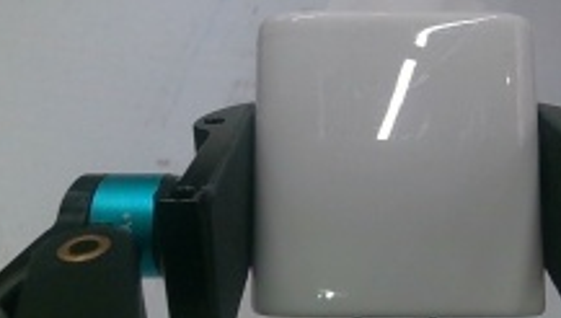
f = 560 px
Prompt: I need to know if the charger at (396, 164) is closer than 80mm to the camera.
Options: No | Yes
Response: No

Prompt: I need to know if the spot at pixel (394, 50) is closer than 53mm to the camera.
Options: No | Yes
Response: No

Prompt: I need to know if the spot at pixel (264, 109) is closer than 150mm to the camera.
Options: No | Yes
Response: Yes

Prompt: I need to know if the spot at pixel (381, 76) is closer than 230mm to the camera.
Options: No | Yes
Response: Yes

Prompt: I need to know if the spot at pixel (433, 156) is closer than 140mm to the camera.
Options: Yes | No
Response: Yes

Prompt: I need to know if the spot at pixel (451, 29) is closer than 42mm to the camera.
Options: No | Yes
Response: No

